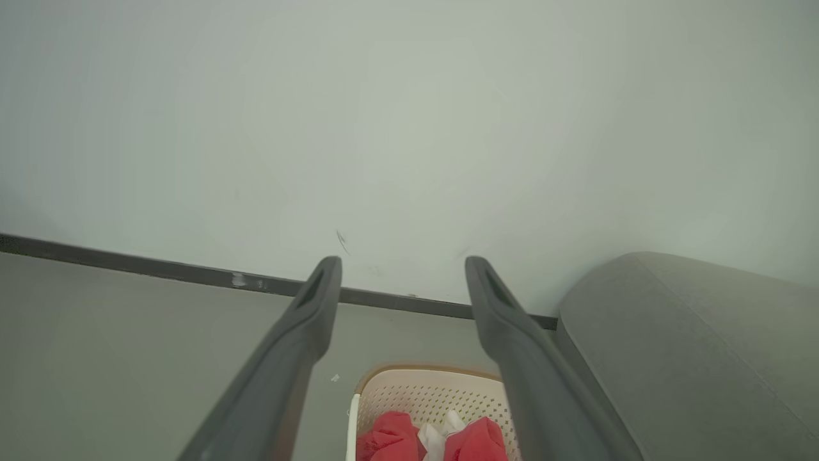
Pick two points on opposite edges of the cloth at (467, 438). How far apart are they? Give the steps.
Physical size ~ 8.0 cm
Endpoints: (447, 438), (502, 438)
Apparent size = 502 - 447 = 55 px
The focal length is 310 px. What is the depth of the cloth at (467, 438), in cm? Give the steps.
Distance from the camera = focal length * physical size / apparent size = 310 * 8.0 / 55 = 45.1 cm
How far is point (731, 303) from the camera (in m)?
0.50
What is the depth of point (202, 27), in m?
0.41
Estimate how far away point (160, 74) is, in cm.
43.0
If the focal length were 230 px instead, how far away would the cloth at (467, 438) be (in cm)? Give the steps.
Distance from the camera = focal length * physical size / apparent size = 230 * 8.0 / 55 = 33.5 cm
